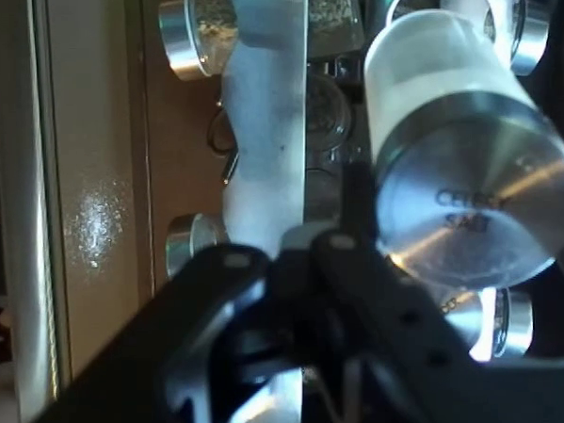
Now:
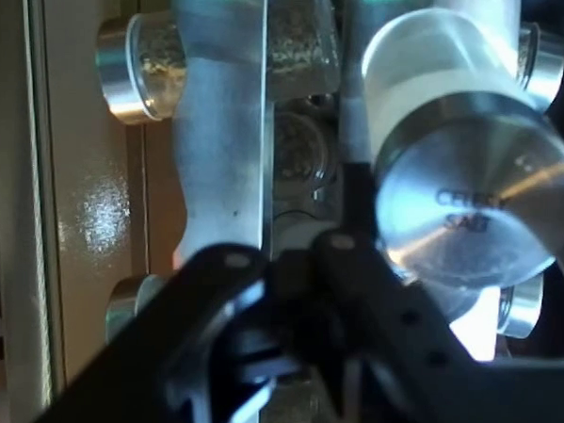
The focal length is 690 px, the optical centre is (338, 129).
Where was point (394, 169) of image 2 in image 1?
moved
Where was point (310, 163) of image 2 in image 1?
[332, 117]
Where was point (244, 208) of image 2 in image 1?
[289, 144]
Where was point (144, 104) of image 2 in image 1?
[199, 60]
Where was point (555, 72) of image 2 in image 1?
[539, 37]
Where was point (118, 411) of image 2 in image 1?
on the gripper
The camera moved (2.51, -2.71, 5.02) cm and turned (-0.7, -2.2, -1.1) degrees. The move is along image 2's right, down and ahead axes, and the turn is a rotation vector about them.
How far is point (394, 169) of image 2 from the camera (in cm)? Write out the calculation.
Match in image 1: it moved, so can't triangulate
Estimated depth ~ 14.7 cm
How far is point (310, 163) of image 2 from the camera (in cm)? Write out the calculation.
Match in image 1: (332, 117)
Lens distortion: small
With the camera's turn undone = (332, 117) rotated by (0.7, 2.2, 1.1) degrees = (359, 109)
Disparity in y = 109 - 163 = -54 px
Pixels from centre = 109 - 129 = -20 px
Depth = (focal length * move down - pixels from centre * move ahead) / disparity = (690 * (-2.71) - (-20) * 5.02) / (-54) = (-1869.9 - (-100.4)) / (-54) = -1769.5 / (-54) = 32.8 cm
